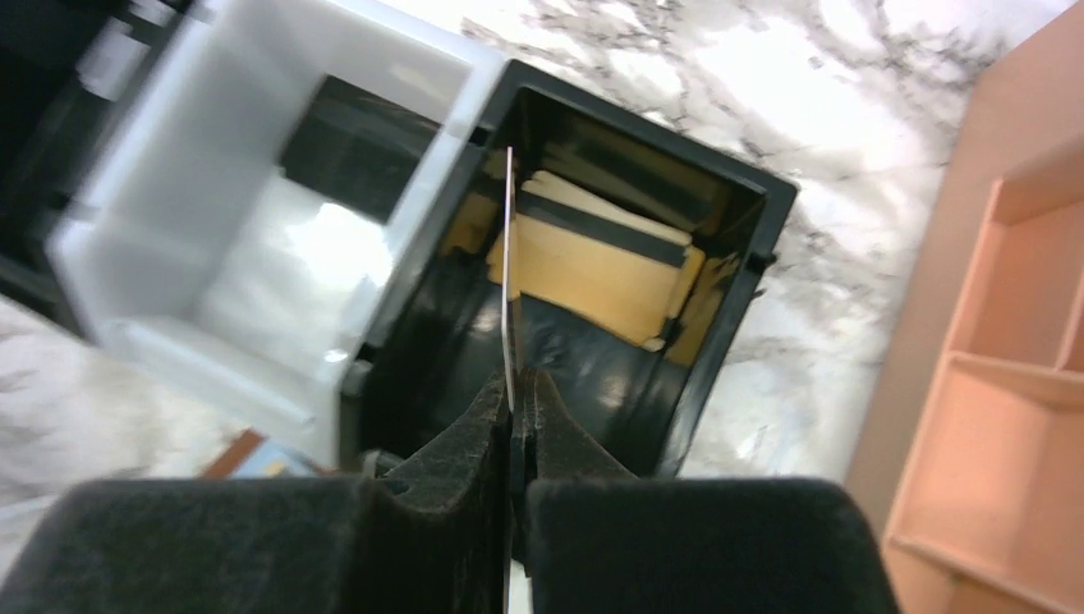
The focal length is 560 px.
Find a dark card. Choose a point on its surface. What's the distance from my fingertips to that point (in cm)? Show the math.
Where the fingertips would meet: at (520, 379), depth ≈ 14.9 cm
Dark card: at (358, 128), depth ≈ 28.0 cm
Ahead = object depth - fingertip depth = 28.0 - 14.9 = 13.1 cm
Right of the fingertips ≈ -8.9 cm
Down from the fingertips ≈ -11.1 cm
Straight-line distance = √(ahead² + right² + down²) = √(13.1² + (-8.9)² + (-11.1)²) = 19.3 cm
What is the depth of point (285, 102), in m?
0.269
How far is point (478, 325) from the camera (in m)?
0.273
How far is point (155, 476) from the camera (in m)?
0.269
